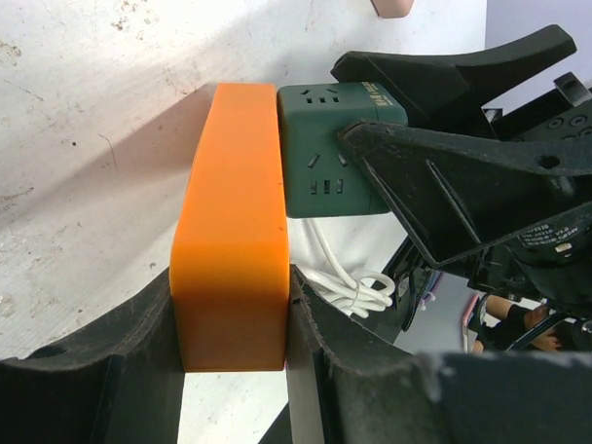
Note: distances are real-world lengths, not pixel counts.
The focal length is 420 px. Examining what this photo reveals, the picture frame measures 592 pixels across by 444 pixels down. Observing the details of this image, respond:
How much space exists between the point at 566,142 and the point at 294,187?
11.4 centimetres

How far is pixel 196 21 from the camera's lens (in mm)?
218

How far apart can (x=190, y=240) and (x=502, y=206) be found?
0.493 ft

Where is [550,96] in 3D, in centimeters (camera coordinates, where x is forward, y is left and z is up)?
(24.3, -13.7, 6.8)

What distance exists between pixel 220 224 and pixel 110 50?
0.400 feet

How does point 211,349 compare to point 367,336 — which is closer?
point 367,336

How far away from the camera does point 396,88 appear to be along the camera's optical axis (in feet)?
0.792

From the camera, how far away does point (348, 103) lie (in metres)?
0.204

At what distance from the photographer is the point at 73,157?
0.181 m

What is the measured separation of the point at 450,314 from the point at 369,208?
2.209 ft

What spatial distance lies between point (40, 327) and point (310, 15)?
0.256m

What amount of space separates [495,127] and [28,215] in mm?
248

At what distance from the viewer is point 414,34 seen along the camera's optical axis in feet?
1.404

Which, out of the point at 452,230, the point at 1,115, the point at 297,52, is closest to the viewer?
the point at 1,115

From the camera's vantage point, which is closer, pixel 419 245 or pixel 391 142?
pixel 391 142

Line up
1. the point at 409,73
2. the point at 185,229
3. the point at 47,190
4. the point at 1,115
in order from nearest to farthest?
the point at 185,229 → the point at 1,115 → the point at 47,190 → the point at 409,73

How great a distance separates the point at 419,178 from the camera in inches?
7.68

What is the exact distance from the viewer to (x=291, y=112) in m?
0.197

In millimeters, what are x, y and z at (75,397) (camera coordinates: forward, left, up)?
(48, 27, -21)

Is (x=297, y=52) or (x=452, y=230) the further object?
(x=297, y=52)

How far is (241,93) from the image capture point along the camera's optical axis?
20.5 cm

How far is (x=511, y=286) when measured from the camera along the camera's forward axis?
1.569 ft

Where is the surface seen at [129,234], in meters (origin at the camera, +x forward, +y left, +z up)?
(0.214, 0.087, -0.006)
